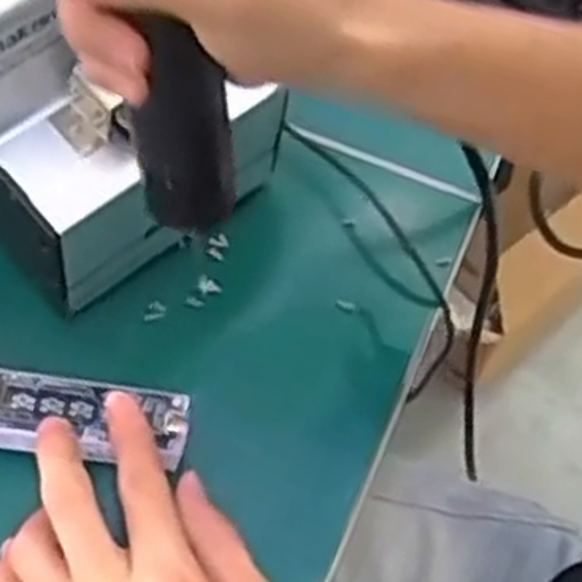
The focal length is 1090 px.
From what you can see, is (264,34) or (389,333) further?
(389,333)

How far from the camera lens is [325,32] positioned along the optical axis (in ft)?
1.052

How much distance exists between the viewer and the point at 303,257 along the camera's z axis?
0.518 meters

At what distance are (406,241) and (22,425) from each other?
0.201m

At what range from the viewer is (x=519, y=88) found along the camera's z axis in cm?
36.4

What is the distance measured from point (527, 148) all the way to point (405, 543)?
31.1cm

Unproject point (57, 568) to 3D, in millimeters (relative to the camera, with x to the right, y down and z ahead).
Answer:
(-82, 98, 380)

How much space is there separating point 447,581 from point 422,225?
21.2 cm

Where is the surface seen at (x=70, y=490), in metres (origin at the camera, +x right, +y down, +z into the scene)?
(-0.078, 0.071, 0.383)

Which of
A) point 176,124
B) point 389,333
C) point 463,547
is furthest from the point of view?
point 463,547

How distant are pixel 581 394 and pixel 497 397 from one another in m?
0.100

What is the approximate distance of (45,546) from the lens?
389 mm

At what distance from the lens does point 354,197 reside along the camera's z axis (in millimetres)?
525

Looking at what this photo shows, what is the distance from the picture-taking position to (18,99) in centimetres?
43.9

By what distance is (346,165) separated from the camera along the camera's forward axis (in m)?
0.535

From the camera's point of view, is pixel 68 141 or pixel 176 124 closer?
pixel 176 124

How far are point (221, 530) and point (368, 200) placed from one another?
182 mm

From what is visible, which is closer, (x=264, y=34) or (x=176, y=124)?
(x=264, y=34)

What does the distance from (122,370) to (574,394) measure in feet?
3.139

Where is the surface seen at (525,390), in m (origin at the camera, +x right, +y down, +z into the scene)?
(0.272, 0.117, 1.350)

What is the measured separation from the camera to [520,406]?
135.8cm

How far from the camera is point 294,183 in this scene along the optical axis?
529 mm

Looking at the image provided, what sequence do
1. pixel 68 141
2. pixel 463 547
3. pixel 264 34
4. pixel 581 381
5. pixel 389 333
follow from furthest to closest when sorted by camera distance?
pixel 581 381 → pixel 463 547 → pixel 389 333 → pixel 68 141 → pixel 264 34
